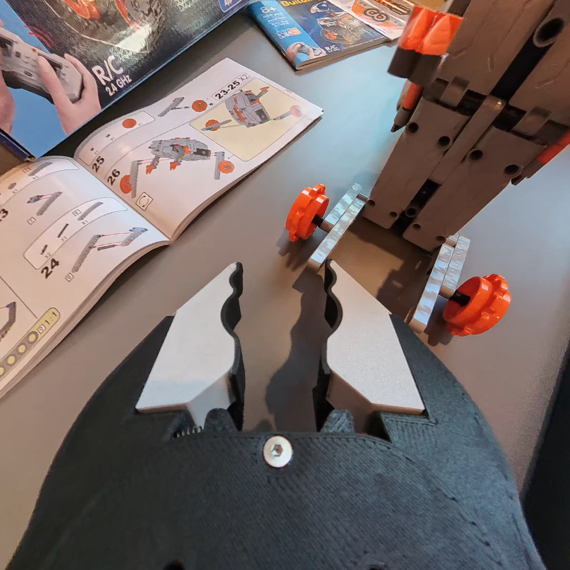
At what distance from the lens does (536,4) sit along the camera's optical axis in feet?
0.242

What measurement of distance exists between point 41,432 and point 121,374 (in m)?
0.120

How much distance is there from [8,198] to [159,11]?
189mm

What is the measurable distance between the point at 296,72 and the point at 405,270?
0.762 feet

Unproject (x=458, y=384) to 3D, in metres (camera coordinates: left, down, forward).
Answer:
(-0.049, 0.028, 0.067)

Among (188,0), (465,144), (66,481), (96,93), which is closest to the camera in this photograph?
(66,481)

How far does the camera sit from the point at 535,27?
0.243 feet

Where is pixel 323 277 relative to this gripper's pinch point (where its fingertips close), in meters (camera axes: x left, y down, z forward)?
(-0.027, 0.009, 0.013)

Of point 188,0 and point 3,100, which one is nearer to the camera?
point 3,100

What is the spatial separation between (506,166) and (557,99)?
0.027m

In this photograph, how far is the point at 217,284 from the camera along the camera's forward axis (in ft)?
0.364

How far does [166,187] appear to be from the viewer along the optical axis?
0.179 m

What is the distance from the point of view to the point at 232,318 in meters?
0.105

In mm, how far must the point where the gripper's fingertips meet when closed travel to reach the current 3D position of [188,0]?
254

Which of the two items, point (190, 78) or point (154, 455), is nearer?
point (154, 455)

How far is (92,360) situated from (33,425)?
4.1 centimetres

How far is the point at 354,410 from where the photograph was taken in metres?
0.066

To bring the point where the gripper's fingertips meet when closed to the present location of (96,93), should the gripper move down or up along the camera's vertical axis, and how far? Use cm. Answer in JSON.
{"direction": "up", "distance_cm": 13.4}

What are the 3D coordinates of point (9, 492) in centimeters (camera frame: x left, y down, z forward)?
(14.2, 10.7, 12.3)

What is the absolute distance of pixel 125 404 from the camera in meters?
0.063

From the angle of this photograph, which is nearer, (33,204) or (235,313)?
(235,313)

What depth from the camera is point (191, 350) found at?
0.078m

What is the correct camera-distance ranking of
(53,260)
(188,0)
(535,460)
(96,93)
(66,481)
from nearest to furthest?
(66,481) < (535,460) < (53,260) < (96,93) < (188,0)

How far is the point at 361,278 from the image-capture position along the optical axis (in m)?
0.166

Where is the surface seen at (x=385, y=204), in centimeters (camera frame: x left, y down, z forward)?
(-6.4, -5.1, 15.3)

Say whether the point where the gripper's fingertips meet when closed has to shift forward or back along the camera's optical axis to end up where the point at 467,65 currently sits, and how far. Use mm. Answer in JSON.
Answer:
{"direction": "back", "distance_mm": 64}

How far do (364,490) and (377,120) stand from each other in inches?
10.54
